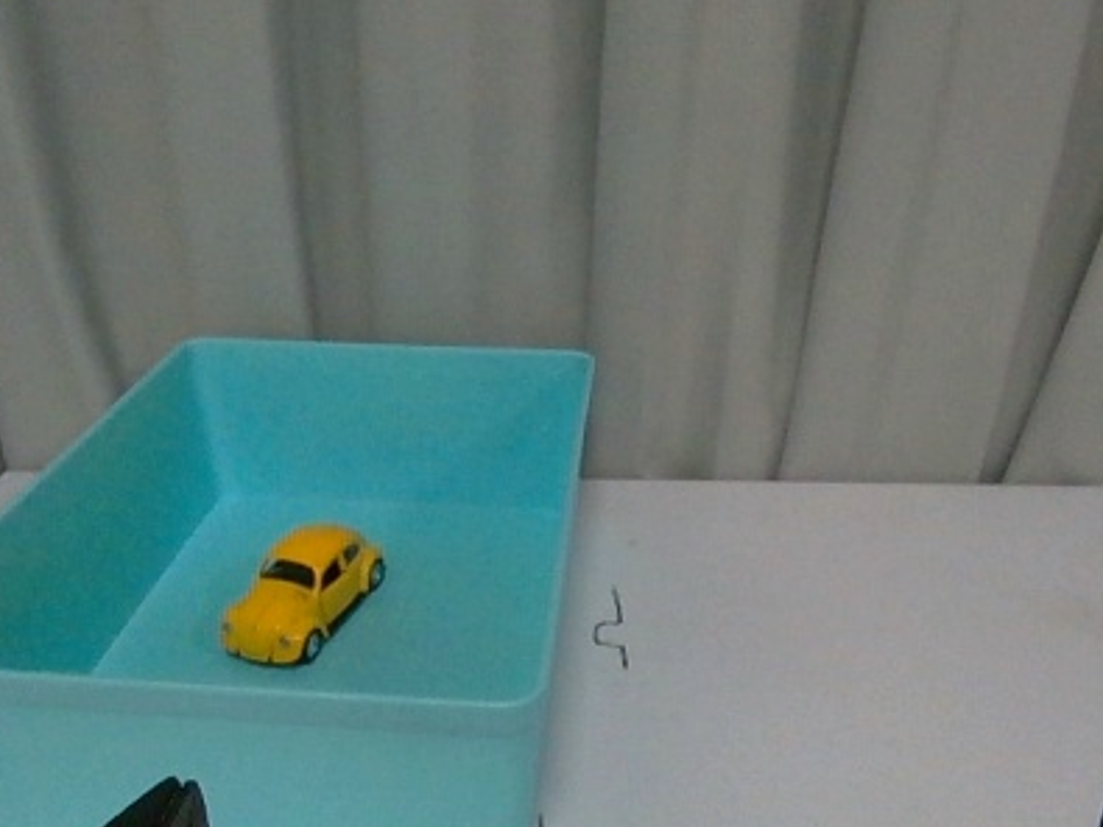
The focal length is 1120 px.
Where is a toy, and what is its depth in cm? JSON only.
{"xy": [325, 565], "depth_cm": 52.4}
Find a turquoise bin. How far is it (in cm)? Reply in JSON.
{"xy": [157, 535], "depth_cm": 57.8}
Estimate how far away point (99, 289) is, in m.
0.613
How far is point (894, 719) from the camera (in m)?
0.508
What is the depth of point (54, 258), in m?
0.598
